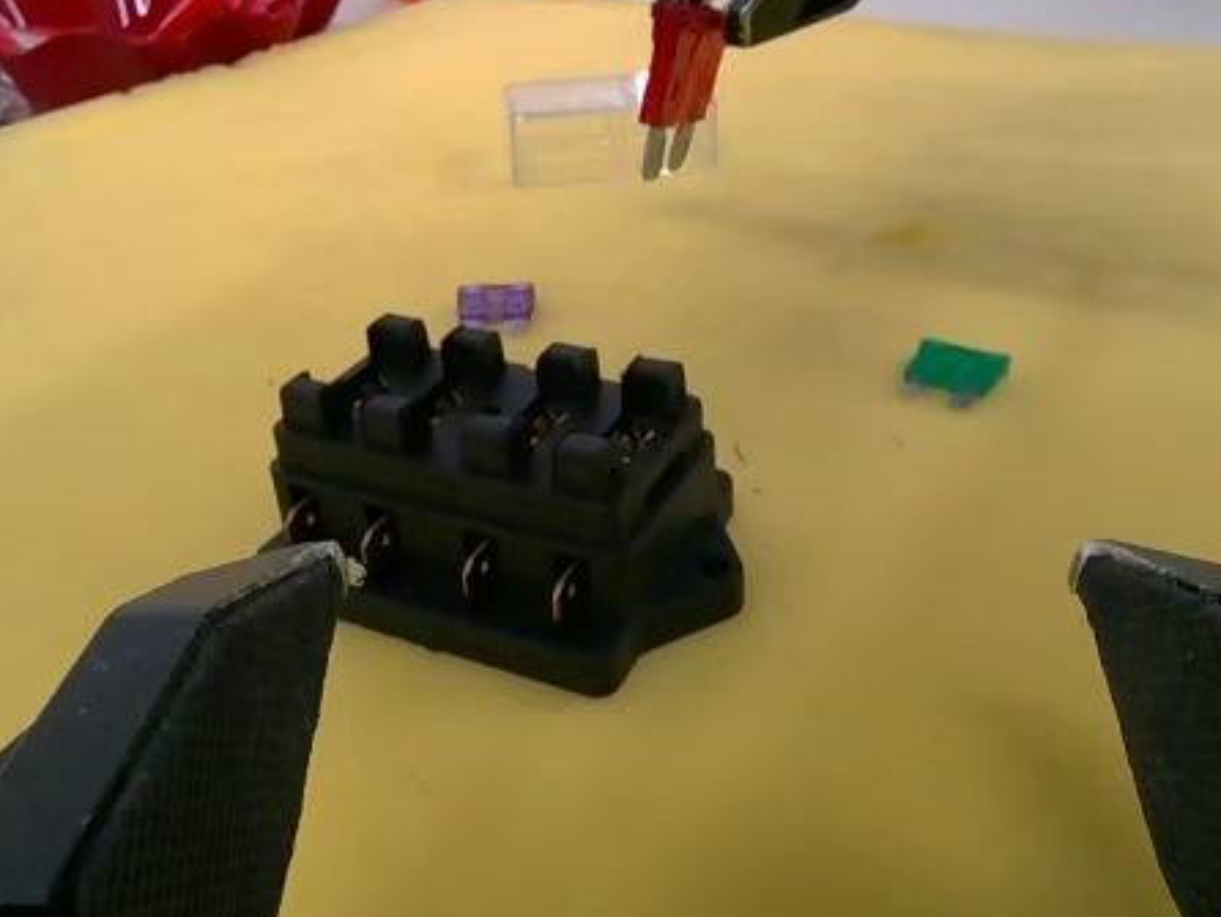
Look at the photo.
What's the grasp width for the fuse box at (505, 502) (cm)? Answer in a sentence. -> I'd say 4.9 cm.
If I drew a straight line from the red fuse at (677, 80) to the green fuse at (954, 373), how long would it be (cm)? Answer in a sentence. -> I get 11.9 cm.
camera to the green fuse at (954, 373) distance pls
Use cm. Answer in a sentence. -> It's roughly 22.5 cm from the lens.
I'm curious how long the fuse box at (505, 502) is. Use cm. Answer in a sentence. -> That's around 7.6 cm.
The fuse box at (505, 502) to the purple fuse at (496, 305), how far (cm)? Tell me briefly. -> 11.5 cm
